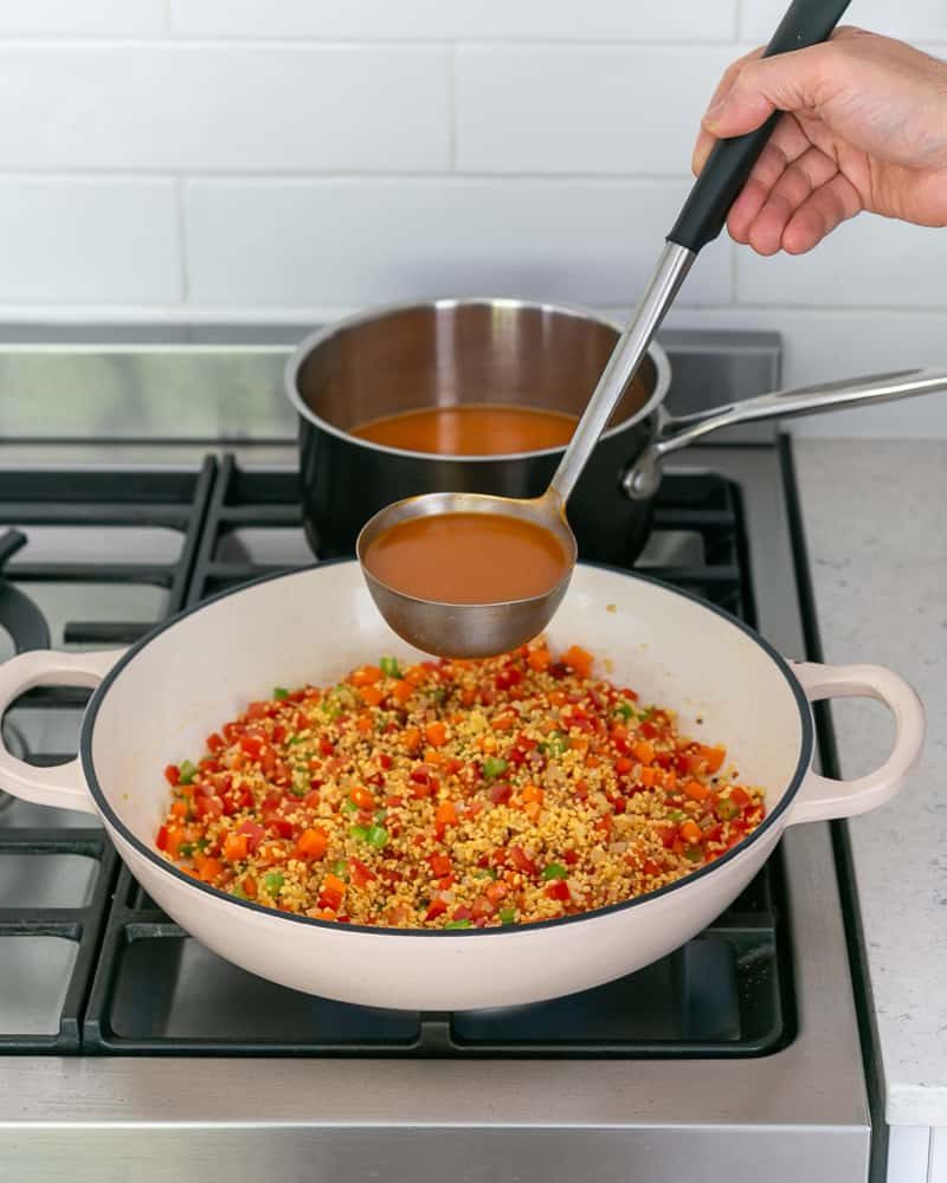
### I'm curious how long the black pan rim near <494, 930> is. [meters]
close to 0.293 m

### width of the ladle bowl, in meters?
Looks like 0.090 m.

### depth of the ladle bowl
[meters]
1.054 m or so.

